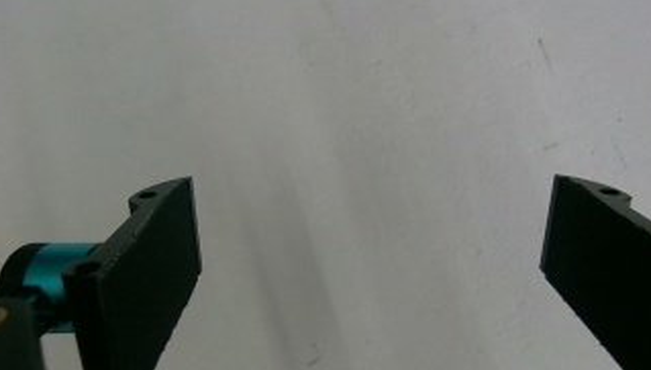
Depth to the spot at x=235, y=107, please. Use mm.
172 mm
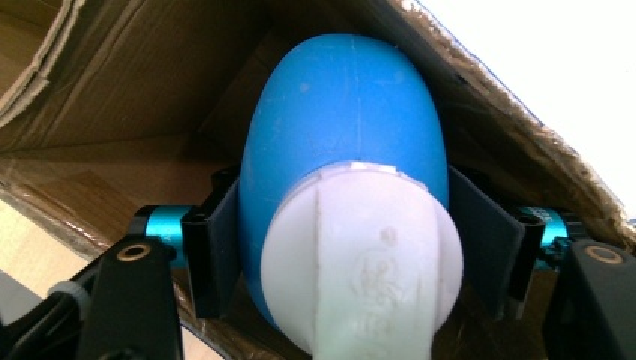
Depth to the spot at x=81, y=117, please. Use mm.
103 mm
